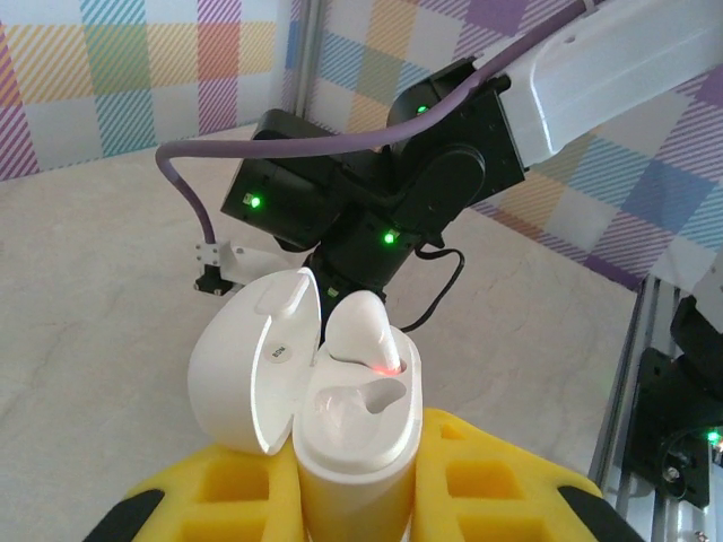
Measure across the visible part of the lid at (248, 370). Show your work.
Real size ≈ 3.2 cm
Edges: (224, 444), (282, 271)
Size in the image = √((282 − 224)² + (444 − 271)²) = 182 px
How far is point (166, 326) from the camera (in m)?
0.419
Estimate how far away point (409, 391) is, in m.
0.078
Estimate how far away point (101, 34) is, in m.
0.570
